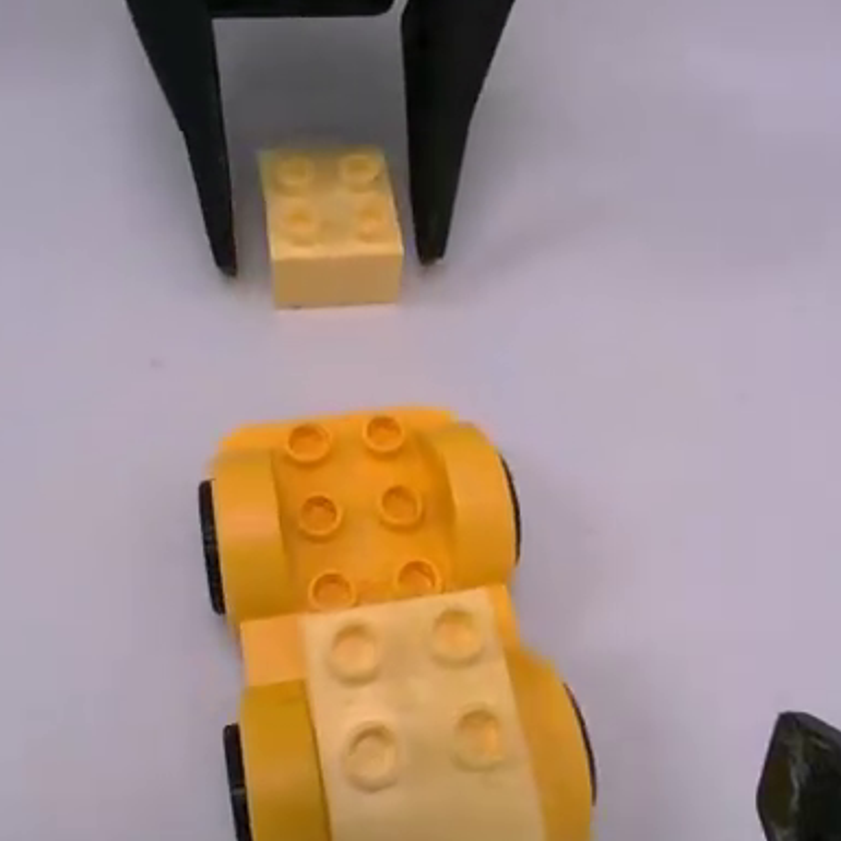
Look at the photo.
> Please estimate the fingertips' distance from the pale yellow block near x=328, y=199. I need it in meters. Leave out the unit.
0.151
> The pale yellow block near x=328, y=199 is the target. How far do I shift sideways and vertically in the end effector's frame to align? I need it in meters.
left 0.004, then up 0.038
